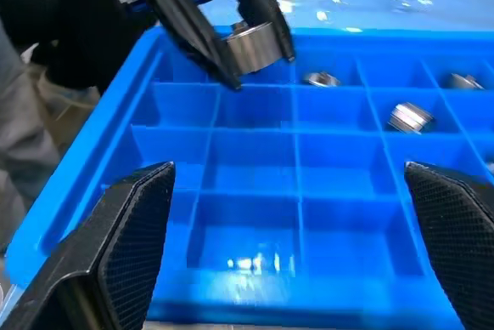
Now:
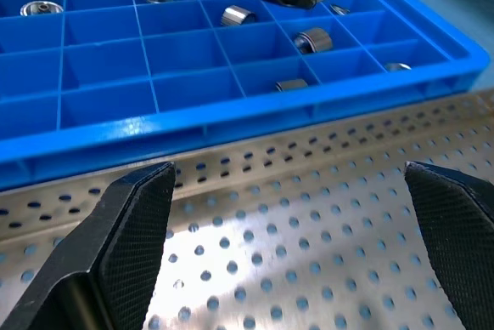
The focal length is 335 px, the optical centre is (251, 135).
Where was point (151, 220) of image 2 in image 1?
on the gripper
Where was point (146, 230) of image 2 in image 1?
on the gripper
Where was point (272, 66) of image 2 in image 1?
hidden
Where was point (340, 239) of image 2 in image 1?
out of view
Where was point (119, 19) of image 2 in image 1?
[274, 100]
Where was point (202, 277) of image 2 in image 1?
out of view
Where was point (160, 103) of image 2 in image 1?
[304, 222]
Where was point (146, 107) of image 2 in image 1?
[285, 222]
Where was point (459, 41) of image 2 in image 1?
out of view
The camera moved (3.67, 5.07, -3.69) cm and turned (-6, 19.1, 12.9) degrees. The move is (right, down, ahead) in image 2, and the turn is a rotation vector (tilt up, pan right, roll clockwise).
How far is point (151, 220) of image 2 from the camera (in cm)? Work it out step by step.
Same point in image 1: it moves with the camera, so can't triangulate
Depth by eye: about 8.1 cm
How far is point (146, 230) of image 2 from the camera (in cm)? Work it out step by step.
Same point in image 1: it moves with the camera, so can't triangulate
Depth by eye: about 7.7 cm
